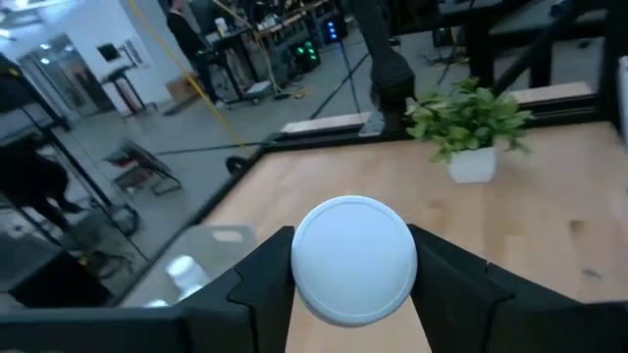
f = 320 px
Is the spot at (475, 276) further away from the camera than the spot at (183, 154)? no
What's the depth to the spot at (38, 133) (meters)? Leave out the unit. 2.37
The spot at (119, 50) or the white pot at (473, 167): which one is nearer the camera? white pot at (473, 167)
